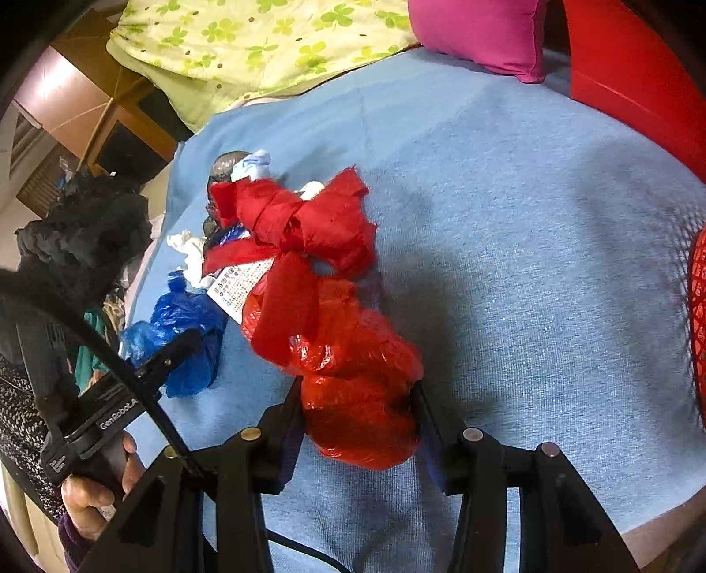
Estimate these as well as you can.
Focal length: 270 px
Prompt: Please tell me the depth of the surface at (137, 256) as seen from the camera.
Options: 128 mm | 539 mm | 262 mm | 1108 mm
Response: 539 mm

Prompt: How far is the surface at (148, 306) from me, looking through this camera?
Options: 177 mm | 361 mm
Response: 361 mm

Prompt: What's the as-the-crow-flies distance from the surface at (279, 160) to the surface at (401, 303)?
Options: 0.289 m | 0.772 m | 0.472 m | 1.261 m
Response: 0.289 m

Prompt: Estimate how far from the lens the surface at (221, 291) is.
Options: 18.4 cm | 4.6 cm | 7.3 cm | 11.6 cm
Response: 18.4 cm

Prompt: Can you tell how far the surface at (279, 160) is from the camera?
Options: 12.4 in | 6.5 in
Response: 12.4 in

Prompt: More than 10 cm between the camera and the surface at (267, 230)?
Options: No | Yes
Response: Yes

